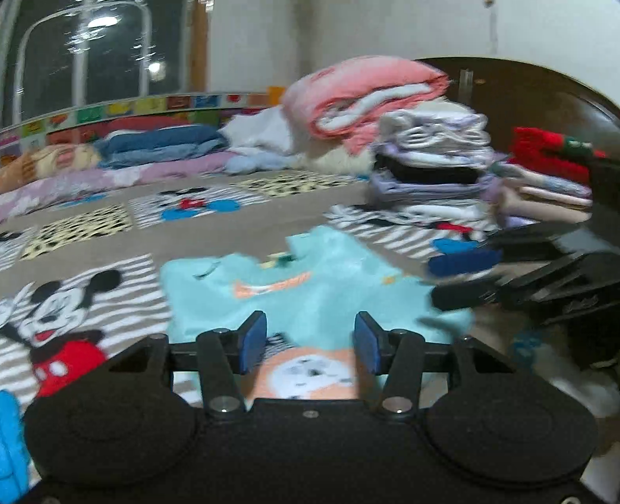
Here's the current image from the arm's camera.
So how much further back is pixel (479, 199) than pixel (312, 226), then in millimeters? around 79 millimeters
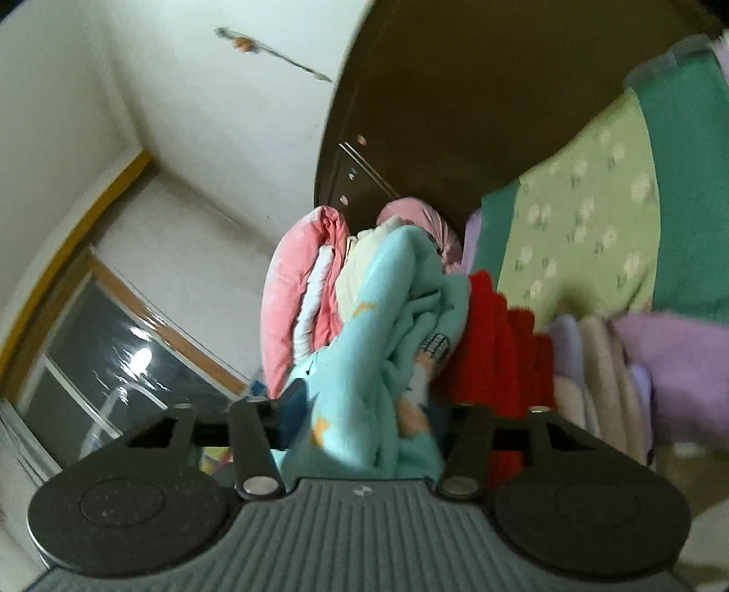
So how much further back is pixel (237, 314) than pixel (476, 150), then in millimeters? around 1250 millimeters
